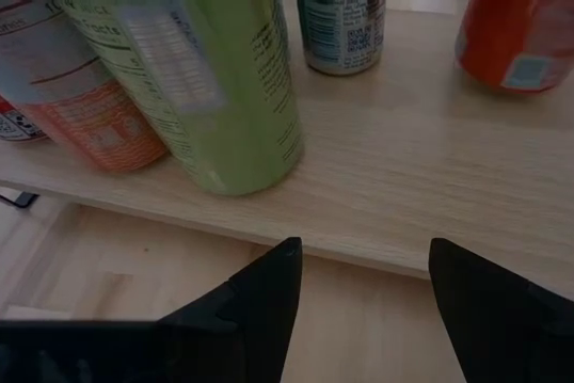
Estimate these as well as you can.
Q: gripper to the red can @ (x=525, y=37) move?? left right up down fwd back
[cm]
A: 8.6 centimetres to the right, 7.2 centimetres up, 9.7 centimetres forward
Q: gripper to the light green can @ (x=193, y=52) move?? left right up down fwd back
[cm]
A: 5.6 centimetres to the left, 6.1 centimetres up, 2.2 centimetres forward
